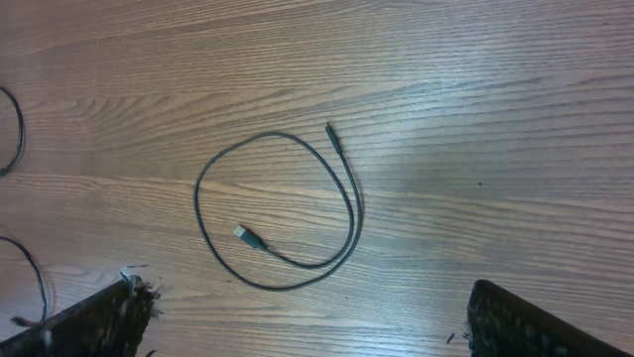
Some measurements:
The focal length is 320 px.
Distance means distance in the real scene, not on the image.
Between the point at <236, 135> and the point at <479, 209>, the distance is thirty centimetres.
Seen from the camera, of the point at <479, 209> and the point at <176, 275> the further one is the point at <176, 275>.
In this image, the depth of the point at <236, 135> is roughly forty-two centimetres.
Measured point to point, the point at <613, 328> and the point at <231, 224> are forty-three centimetres apart.
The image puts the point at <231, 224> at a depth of forty-four centimetres.
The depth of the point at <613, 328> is thirty-one centimetres.
